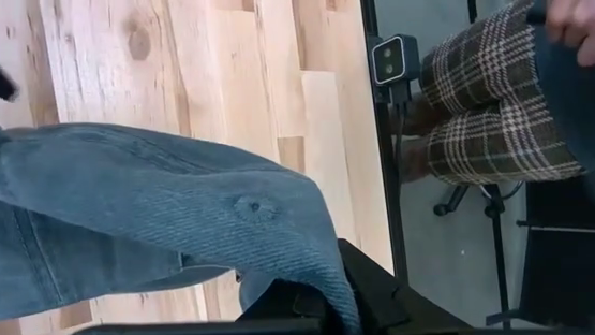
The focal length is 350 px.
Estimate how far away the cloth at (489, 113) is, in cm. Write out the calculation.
Actual size ≈ 33.4 cm
Endpoints: (464, 31), (509, 179)
Size in the image = √((509 - 464)² + (179 - 31)²) = 155 px
Depth = focal length × actual size / size in the image = 350 × 33.4 / 155 = 75.4 cm
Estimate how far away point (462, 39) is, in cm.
74.9
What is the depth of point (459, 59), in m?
0.74
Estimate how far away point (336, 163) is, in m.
0.39
